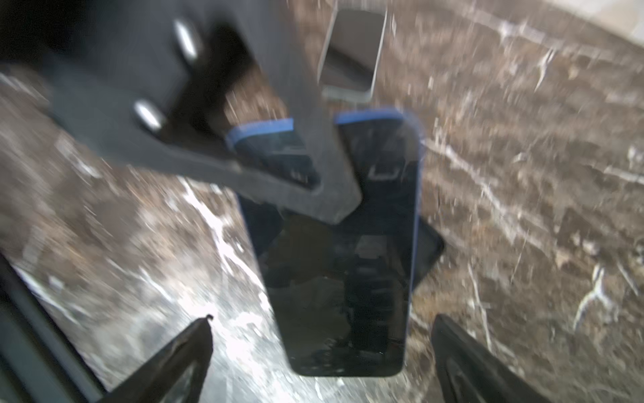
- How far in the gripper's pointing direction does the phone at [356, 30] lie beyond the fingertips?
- 31.7 cm.
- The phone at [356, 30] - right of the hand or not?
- Yes.
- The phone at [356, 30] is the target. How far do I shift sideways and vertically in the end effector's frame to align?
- Right 5.3 cm and up 14.4 cm.
